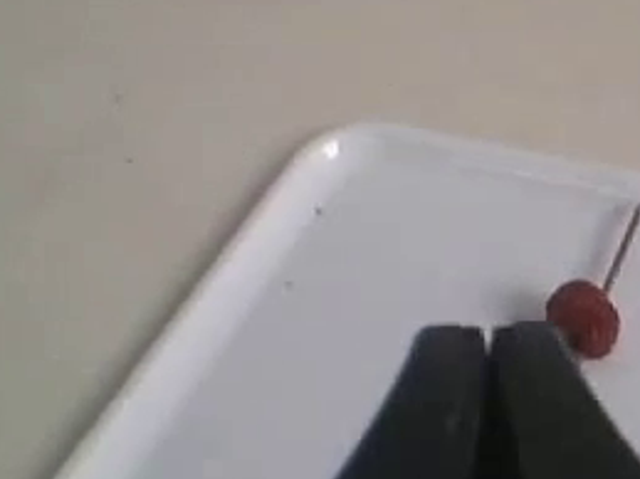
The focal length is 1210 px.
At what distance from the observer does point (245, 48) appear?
562 mm

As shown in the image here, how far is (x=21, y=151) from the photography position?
0.542 m

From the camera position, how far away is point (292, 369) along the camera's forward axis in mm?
427

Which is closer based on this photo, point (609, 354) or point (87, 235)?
point (609, 354)

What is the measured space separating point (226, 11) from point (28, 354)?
20.1 cm

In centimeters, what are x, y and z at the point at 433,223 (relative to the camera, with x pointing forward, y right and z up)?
(45.9, 4.2, 0.6)

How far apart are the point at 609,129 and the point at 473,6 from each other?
0.352ft

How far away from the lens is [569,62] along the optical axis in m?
0.508

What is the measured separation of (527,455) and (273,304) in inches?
14.12

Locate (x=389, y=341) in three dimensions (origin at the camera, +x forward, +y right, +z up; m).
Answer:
(0.426, 0.024, -0.035)

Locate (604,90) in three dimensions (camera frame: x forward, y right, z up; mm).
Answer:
(493, 117, 61)

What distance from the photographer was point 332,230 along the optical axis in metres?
0.467

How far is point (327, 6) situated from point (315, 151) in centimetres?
11.2

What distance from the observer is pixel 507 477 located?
0.097 metres

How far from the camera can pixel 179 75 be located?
1.828 feet

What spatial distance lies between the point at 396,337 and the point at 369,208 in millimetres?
64

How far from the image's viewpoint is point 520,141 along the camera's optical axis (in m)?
0.481

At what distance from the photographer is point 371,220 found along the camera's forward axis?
18.39 inches

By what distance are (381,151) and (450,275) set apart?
0.073 meters

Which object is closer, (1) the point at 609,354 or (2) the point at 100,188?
(1) the point at 609,354
